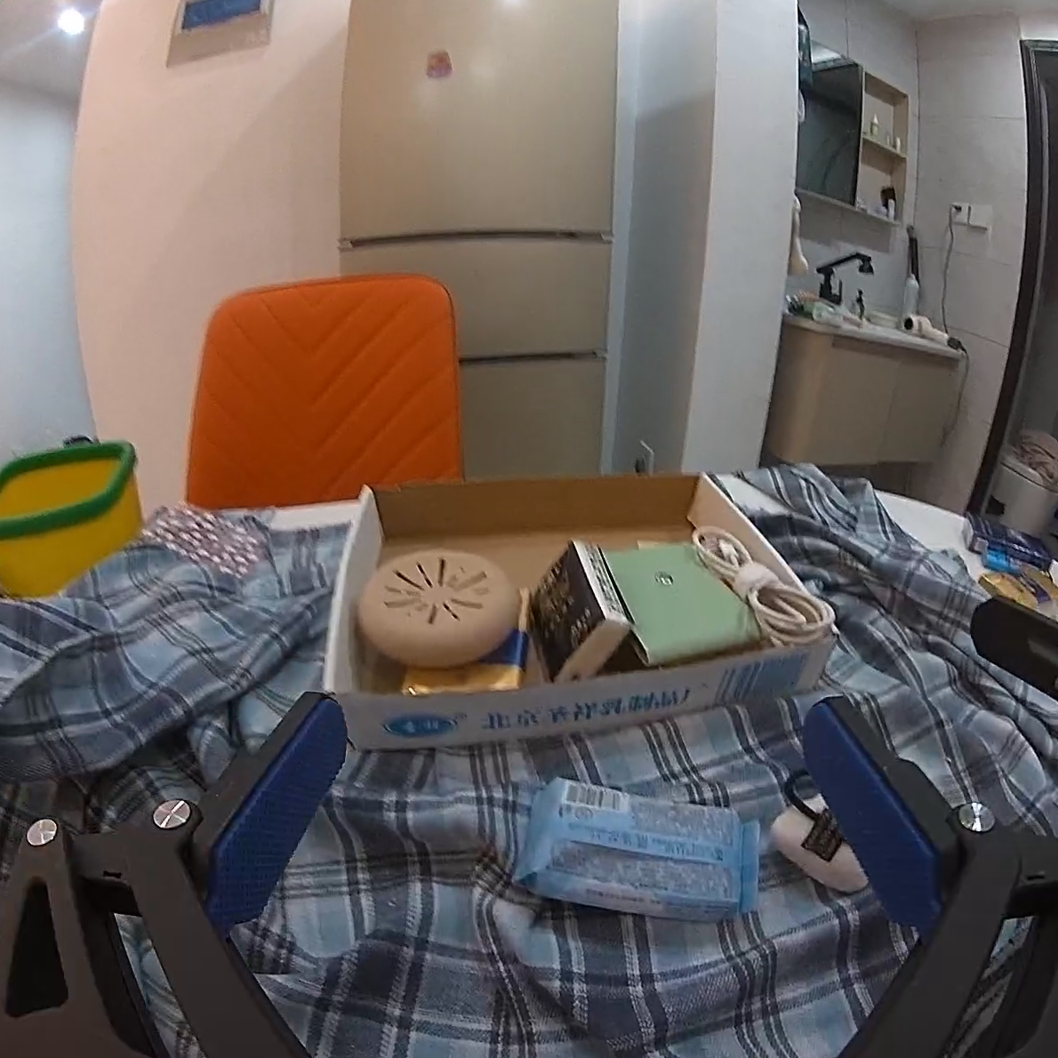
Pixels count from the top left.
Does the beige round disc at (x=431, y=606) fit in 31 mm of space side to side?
No.
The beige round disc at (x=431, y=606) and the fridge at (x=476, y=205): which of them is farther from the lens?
The fridge.
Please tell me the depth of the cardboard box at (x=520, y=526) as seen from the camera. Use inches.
15.0 in.
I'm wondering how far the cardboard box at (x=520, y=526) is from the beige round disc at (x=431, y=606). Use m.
0.137 m.
